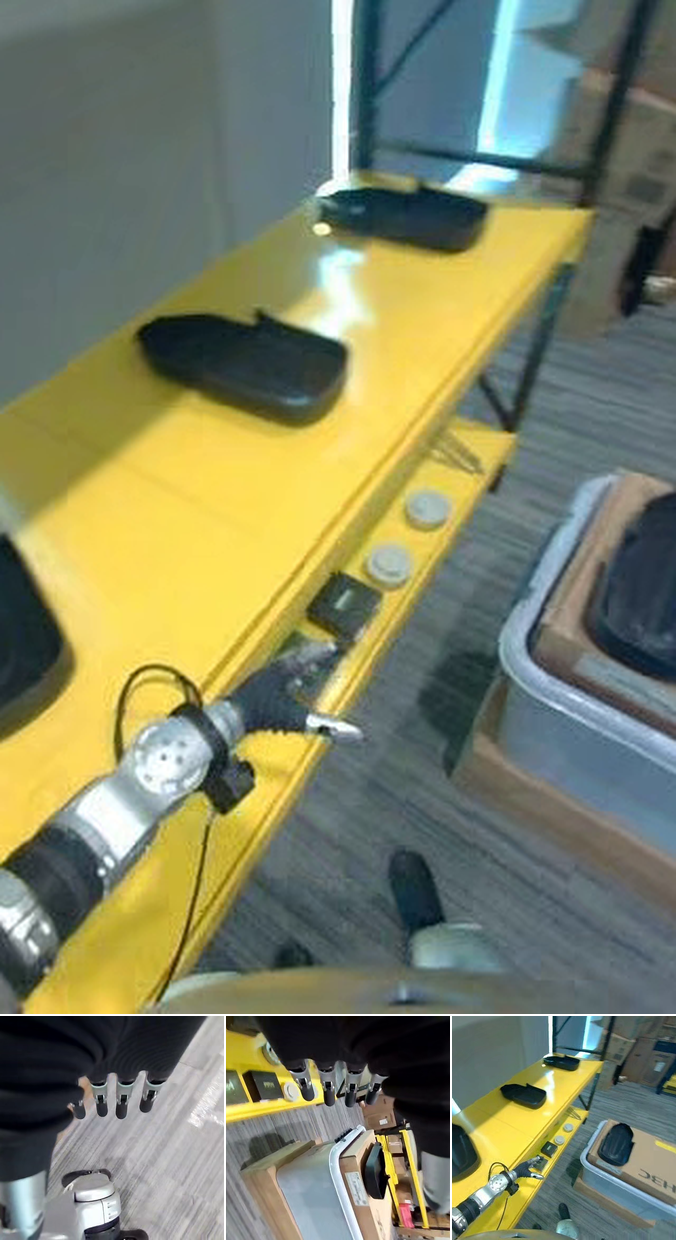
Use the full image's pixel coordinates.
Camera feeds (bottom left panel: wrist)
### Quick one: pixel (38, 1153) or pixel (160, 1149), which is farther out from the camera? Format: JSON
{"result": "pixel (160, 1149)"}

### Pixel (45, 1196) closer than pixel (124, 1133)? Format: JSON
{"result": true}

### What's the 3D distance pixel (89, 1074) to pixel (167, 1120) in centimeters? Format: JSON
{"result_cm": 54.5}

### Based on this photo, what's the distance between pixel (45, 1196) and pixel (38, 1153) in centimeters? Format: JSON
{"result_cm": 3.1}

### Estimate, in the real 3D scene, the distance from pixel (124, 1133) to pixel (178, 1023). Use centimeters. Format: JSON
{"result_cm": 50.4}

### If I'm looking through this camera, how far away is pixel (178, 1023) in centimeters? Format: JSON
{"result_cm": 7.4}

